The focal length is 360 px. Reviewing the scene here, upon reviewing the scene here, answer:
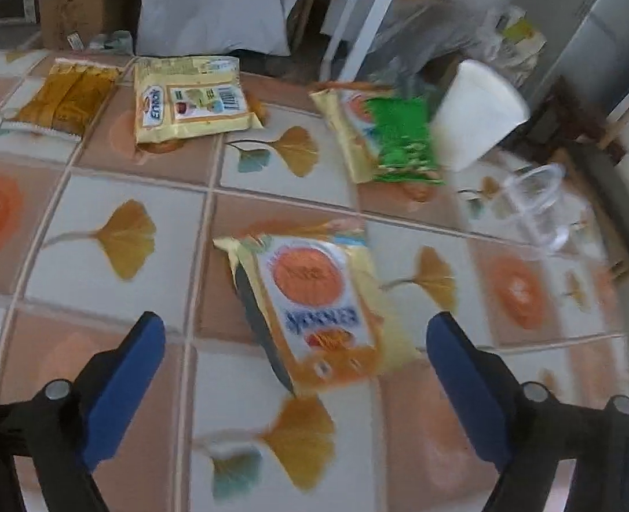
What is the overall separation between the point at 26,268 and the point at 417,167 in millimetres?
260

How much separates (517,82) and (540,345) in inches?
61.00

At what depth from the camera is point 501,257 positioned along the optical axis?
0.905 feet

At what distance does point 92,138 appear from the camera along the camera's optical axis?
20.4cm

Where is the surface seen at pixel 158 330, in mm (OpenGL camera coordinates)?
(-50, -25, -106)

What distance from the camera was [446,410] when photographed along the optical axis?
0.191m

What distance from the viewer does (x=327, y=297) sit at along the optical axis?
0.193m

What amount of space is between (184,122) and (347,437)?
216 mm

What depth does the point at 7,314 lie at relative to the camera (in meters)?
0.133

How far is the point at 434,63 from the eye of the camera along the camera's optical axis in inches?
45.06

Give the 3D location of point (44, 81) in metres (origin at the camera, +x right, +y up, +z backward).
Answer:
(-0.215, 0.135, -0.198)

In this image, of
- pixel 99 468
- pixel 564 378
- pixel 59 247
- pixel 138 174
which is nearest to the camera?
pixel 99 468

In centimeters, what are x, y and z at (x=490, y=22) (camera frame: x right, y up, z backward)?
(96.3, 119.5, -142.2)

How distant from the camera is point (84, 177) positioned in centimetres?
18.8

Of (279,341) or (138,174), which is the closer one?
(279,341)

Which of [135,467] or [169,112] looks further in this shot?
[169,112]

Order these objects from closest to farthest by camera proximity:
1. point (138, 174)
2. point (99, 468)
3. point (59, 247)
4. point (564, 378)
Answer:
point (99, 468) → point (59, 247) → point (138, 174) → point (564, 378)

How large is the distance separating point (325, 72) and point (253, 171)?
106.0 cm

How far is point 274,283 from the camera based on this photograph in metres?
0.179

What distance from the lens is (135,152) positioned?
0.691 ft

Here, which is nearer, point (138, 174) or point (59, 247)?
point (59, 247)

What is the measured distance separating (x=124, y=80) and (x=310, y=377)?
0.876 ft

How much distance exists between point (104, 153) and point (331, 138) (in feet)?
0.572
